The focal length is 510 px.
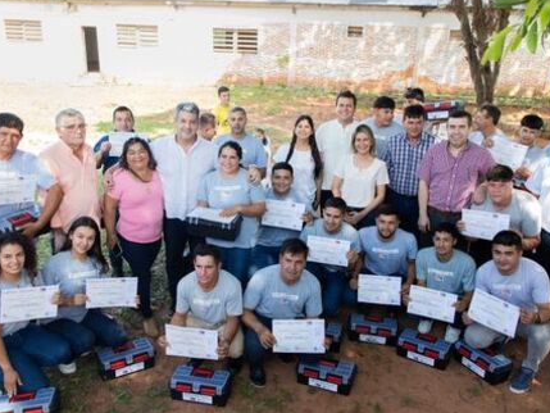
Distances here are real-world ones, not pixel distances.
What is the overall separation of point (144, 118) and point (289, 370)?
11.6m

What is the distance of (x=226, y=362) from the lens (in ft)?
14.7

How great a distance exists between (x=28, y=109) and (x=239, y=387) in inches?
539

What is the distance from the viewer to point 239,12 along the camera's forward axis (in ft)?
61.2

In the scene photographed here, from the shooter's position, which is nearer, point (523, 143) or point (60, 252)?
point (60, 252)

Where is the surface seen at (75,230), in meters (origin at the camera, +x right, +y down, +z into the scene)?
(-1.63, 0.19, 4.15)

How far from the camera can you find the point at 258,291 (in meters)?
4.32

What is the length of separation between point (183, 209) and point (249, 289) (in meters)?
0.99

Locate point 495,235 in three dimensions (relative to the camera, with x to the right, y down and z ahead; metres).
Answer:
(1.92, 0.25, 4.47)

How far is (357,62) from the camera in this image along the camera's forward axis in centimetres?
1844

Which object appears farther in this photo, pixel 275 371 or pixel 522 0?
pixel 275 371

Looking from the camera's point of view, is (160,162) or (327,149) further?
(327,149)

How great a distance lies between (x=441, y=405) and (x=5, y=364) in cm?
335

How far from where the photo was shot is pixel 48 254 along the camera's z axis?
21.0 ft

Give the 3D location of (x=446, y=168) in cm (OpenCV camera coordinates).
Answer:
(163, -36, 489)

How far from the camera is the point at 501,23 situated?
9.48 meters

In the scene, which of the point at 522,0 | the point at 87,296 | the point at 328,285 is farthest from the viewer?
the point at 328,285

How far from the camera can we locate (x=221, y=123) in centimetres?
857

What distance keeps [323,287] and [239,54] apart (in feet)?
50.7

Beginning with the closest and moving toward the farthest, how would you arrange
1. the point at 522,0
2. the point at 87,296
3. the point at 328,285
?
the point at 522,0 < the point at 87,296 < the point at 328,285

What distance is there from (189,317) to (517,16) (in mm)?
16281

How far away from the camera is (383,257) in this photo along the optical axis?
506 cm

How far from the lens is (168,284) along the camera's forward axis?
5442 millimetres
